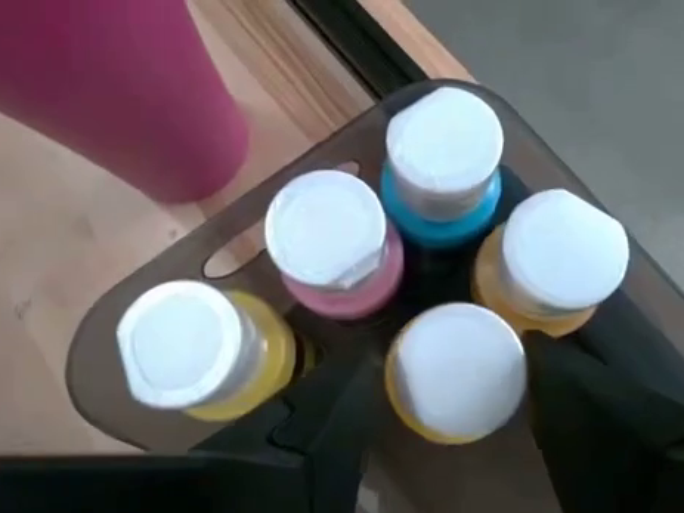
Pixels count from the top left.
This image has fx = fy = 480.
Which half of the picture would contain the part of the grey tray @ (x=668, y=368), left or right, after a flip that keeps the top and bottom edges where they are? Left.
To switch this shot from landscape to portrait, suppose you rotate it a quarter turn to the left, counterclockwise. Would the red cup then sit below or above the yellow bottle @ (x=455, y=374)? Below.
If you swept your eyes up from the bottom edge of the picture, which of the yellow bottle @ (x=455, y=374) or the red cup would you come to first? The yellow bottle.
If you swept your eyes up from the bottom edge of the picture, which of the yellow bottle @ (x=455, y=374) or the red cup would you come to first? The yellow bottle.
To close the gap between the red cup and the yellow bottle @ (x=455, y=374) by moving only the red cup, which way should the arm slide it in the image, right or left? Right.
